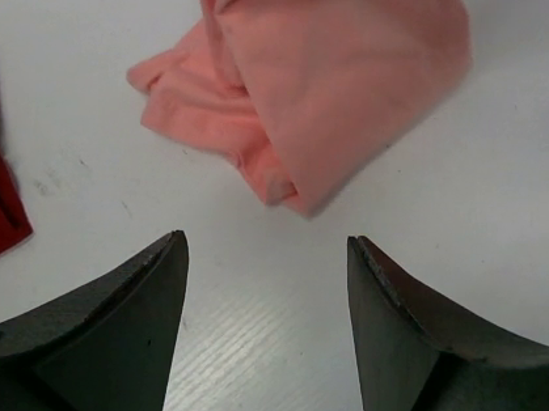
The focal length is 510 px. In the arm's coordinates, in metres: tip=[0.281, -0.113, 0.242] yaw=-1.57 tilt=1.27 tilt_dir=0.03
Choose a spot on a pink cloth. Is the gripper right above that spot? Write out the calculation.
Pink cloth: at (370, 42)
Going straight down, the gripper lands at: (306, 332)
Gap right in the picture ≈ 0.049 m
Gap up in the picture ≈ 0.192 m
Picture right, in the arm's axes = (cos(yaw), sin(yaw)) = (cos(-1.57), sin(-1.57)) = (0.001, -1.000)
Picture up, in the arm's axes = (-sin(yaw), cos(yaw)) = (1.000, 0.001)
Move = gap right × picture right + gap up × picture up = 0.049 × (0.001, -1.000) + 0.192 × (1.000, 0.001) = (0.192, -0.049) m
Target = tip + move = (0.281, -0.113) + (0.192, -0.049) = (0.473, -0.162) m
Distance to move = √(0.192² + (-0.049)²) = 0.198 m
Lined up (within 0.02 m)? 0.198 ≥ 0.02, so no
